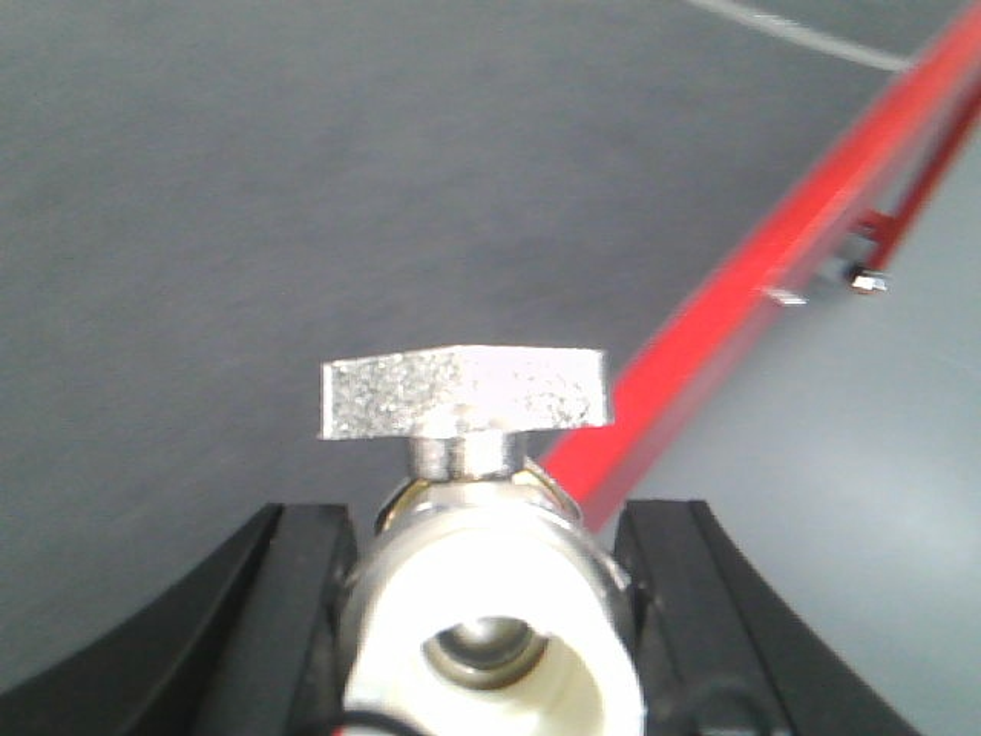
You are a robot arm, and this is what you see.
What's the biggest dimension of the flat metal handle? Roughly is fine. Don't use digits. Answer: four centimetres
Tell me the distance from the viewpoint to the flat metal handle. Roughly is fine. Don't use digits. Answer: eleven centimetres
